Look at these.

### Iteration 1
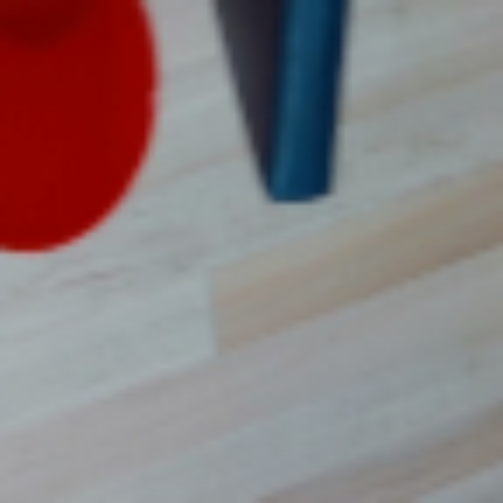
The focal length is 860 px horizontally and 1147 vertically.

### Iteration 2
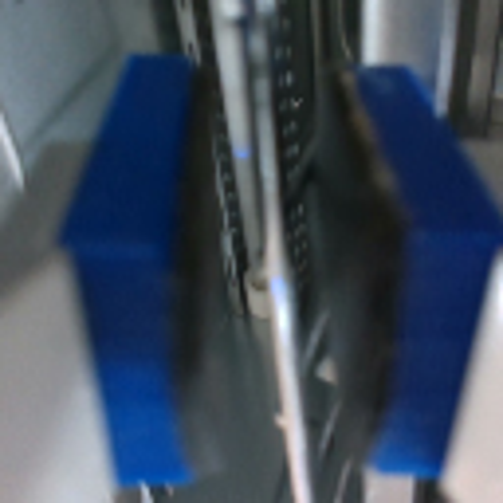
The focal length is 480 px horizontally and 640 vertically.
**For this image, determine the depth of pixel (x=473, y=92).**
247 millimetres.

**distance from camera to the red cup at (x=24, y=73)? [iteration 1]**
342 millimetres.

